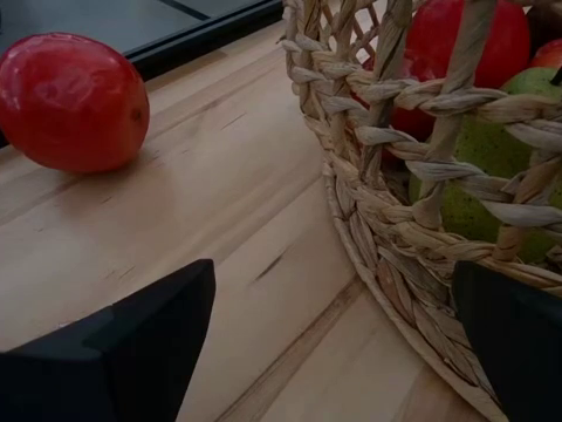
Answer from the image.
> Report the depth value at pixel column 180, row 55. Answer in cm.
approx. 36.7 centimeters
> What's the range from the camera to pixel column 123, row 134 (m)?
approx. 0.241 meters
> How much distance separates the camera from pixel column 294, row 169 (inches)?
approx. 10.7 inches
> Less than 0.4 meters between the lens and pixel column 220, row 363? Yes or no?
yes
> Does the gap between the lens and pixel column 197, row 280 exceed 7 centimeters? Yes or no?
yes
